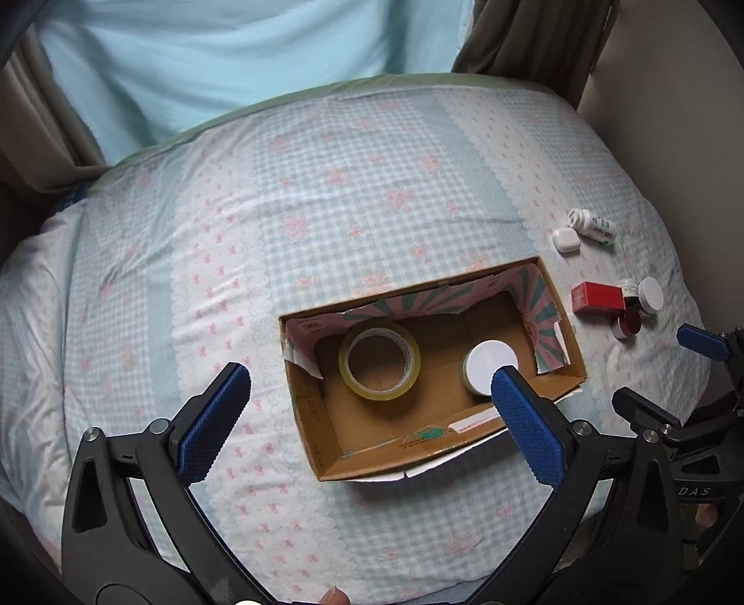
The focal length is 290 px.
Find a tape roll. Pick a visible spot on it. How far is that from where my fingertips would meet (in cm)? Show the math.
Where the fingertips would meet: pixel (371, 359), depth ~ 13.1 cm
Tape roll: pixel (383, 328), depth ~ 33.8 cm
Ahead = object depth - fingertip depth = 33.8 - 13.1 = 20.7 cm
Right of the fingertips ~ 1.4 cm
Down from the fingertips ~ 1.7 cm
Total distance = sqrt(ahead**2 + right**2 + down**2) = sqrt(20.7**2 + 1.4**2 + 1.7**2) = 20.8 cm
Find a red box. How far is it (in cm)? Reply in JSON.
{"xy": [600, 299], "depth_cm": 35.3}
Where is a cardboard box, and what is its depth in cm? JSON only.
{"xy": [352, 435], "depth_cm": 32.0}
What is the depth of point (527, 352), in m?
0.358
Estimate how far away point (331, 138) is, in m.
0.502
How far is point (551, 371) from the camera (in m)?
0.311
